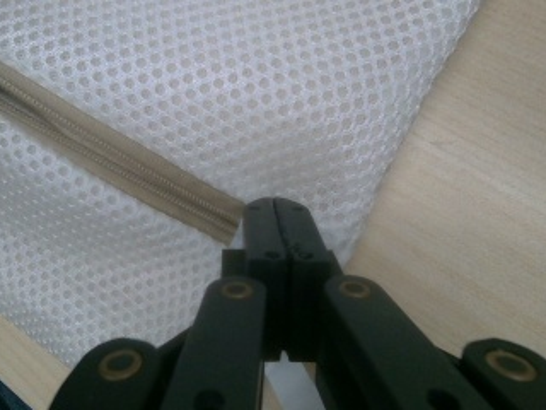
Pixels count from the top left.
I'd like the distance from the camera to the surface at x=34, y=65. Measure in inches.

4.5

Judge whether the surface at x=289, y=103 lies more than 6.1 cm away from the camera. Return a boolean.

true

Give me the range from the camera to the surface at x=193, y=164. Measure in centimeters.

10.4

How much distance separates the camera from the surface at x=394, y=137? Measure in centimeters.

10.9

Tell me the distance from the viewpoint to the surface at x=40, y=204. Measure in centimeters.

11.4

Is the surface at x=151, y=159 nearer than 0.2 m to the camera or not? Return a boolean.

true

